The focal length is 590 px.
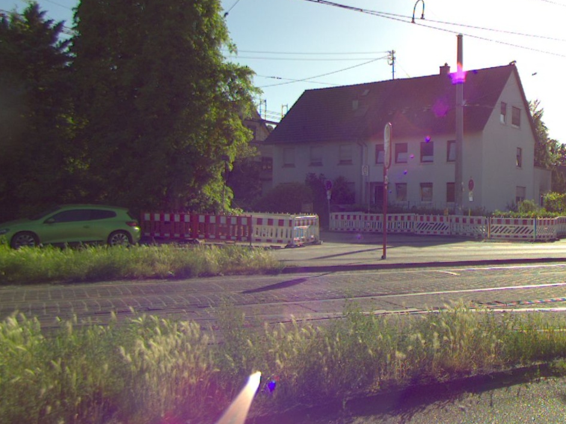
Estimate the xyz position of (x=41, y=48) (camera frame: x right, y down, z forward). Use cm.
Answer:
(-899, -597, 2422)

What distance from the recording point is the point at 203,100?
77.3 ft

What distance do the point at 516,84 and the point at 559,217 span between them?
563 inches

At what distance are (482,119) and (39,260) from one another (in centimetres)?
3109

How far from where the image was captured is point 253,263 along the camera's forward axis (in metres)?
13.1

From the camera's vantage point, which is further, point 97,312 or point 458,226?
point 458,226

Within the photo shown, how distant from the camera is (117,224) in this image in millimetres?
20044

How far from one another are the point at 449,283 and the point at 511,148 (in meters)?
33.7

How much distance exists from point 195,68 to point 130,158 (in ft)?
13.4

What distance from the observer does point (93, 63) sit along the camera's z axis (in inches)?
969

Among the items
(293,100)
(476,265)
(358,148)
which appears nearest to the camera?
(476,265)

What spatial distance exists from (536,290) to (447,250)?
7.57 meters

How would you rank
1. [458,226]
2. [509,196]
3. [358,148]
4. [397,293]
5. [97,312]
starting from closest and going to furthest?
[97,312] < [397,293] < [458,226] < [509,196] < [358,148]

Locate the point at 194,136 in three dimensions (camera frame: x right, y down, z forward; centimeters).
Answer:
(-325, -278, 2320)

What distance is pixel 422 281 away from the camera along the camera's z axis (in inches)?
416

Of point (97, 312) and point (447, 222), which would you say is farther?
point (447, 222)

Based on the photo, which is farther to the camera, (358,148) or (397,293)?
(358,148)

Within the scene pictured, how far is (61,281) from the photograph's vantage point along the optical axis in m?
11.2

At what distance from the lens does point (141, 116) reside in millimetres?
24715

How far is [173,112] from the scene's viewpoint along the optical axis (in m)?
22.9

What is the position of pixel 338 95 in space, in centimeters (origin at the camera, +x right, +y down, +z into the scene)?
(470, -943, 4948)

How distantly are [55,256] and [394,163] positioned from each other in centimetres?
3199

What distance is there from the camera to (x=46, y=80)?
2404cm
